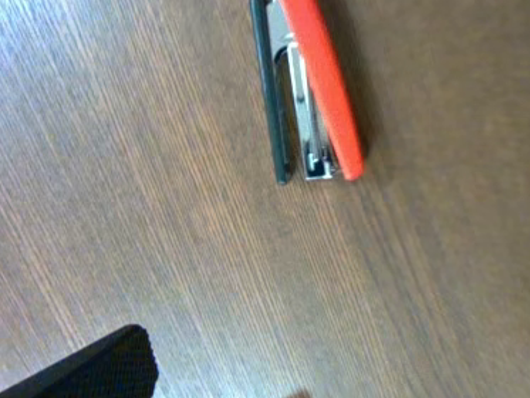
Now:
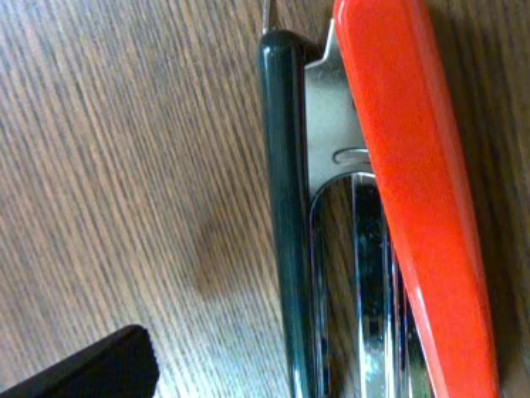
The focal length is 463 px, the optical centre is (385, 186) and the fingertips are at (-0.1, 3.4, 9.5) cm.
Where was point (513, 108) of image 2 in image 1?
[354, 23]
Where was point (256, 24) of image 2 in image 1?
out of view
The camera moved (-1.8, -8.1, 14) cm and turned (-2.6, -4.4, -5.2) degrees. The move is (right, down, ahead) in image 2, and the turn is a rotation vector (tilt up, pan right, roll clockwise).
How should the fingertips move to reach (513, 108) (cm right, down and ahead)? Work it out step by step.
In image 1: (354, 23)
Lens distortion: small
Corrected for the turn = (354, 23) rotated by (2.6, 4.4, 5.2) degrees = (405, -1)
Disparity in y = -1 − 108 = -109 px
Pixels from centre = -1 − 186 = -187 px
Depth = (focal length × move down − pixels from centre × move ahead) / disparity = (463 × (-8.1) − (-187) × 14) / (-109) = (-3750.3 − (-2618)) / (-109) = -1132.3 / (-109) = 10.4 cm
Right of the camera = (x − centre x) × depth / focal length = (513 − 385) × 10.4 / 463 = 2.9 cm
Down from the camera = (y − centre y) × depth / focal length = (108 − 186) × 10.4 / 463 = -1.8 cm
Offset = (right, down, depth) − fingertips = (2.9, -1.8, 10.4) − (-0.1, 3.4, 9.5) = (3.0, -5.2, 0.9) cm
Is that point where the fingertips would close? no
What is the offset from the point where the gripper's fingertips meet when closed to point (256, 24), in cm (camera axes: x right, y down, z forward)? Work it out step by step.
In image 1: out of view, so can't triangulate
Depth by eye ≈ 10.0 cm
Right of the camera = (x − centre x) × depth / focal length = (256 − 385) × 10.0 / 463 = -2.8 cm
Down from the camera = (y − centre y) × depth / focal length = (24 − 186) × 10.0 / 463 = -3.5 cm
Offset = (right, down, depth) − fingertips = (-2.8, -3.5, 10.0) − (-0.1, 3.4, 9.5) = (-2.7, -6.9, 0.5) cm
Is that point where the fingertips would close? no
